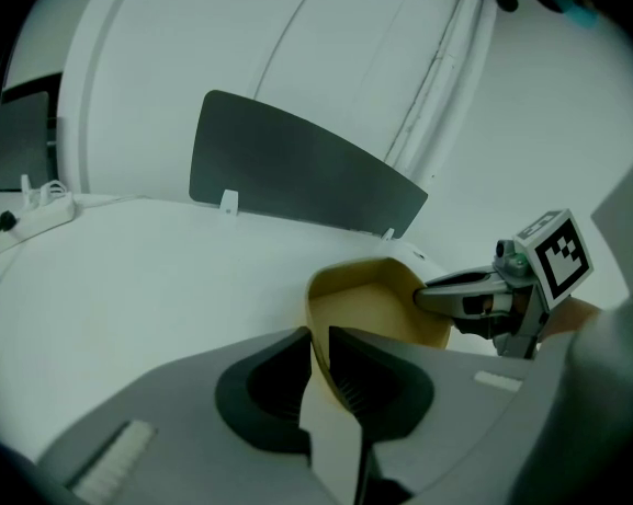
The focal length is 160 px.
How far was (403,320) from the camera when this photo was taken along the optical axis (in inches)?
7.14

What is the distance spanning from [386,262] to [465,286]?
0.092 metres

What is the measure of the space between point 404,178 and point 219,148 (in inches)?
21.31

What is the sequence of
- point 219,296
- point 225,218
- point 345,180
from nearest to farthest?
point 219,296, point 225,218, point 345,180

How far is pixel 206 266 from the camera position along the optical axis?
0.228 meters

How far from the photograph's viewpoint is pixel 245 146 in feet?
0.939

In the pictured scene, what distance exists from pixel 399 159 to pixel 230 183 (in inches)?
21.70

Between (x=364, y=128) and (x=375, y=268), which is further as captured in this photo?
(x=364, y=128)

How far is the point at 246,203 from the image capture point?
370mm

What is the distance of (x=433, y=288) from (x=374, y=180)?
39.5cm

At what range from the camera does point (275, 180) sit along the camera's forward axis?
0.361 meters

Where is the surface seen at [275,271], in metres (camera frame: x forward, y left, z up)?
(0.286, 0.071, -0.033)

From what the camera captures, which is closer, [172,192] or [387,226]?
[172,192]

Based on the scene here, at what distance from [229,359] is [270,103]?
0.515 meters

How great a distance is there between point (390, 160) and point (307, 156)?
387mm

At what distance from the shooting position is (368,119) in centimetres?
44.8

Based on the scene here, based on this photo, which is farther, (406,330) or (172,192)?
(172,192)

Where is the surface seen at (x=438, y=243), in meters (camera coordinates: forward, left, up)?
(0.720, -0.610, 0.040)

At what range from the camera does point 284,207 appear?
16.54 inches

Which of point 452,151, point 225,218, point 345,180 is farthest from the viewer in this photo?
point 452,151

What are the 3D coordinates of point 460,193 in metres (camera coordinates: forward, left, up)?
(0.607, -0.678, 0.274)

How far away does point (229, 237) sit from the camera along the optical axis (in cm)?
30.3

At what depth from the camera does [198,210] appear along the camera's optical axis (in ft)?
1.058
